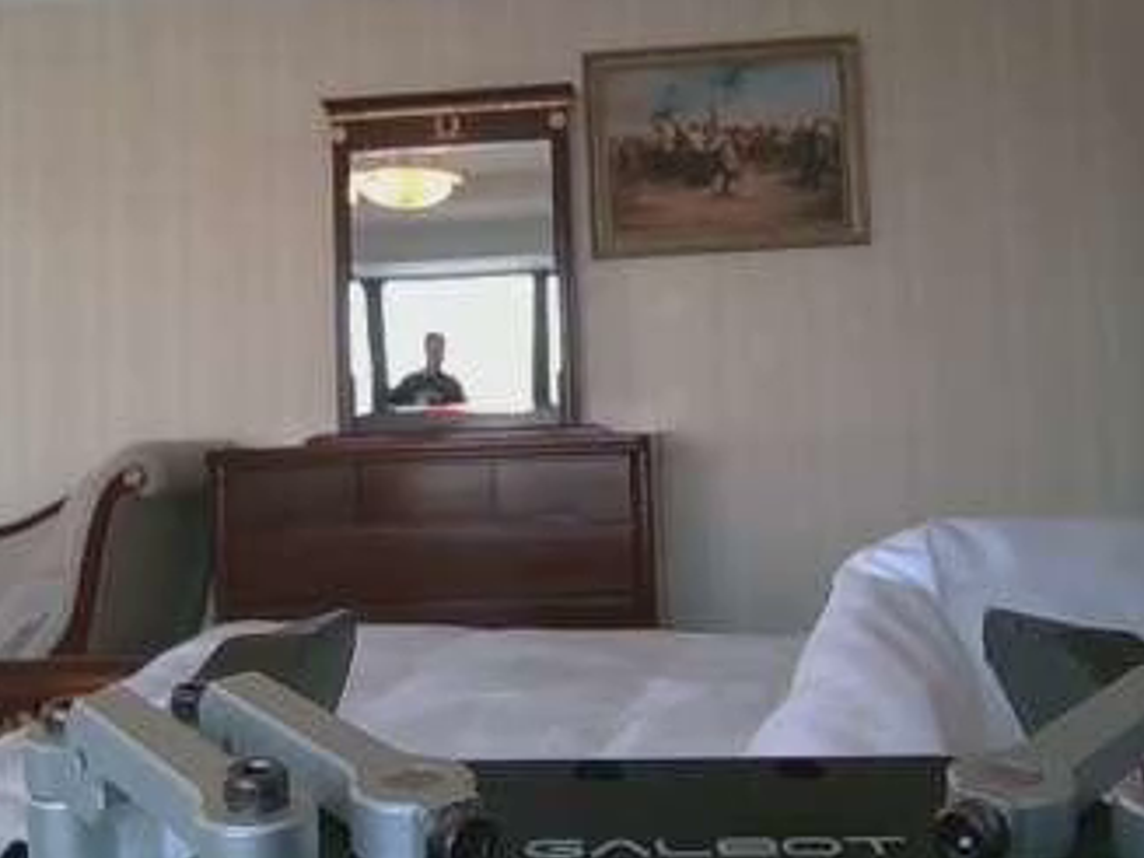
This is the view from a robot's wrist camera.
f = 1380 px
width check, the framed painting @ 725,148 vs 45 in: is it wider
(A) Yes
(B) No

B

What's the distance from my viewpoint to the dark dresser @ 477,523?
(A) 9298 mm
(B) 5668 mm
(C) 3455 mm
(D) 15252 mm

C

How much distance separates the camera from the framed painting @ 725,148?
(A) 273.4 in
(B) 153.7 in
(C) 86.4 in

B

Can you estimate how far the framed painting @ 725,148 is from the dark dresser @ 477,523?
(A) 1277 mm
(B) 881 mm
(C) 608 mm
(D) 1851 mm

A

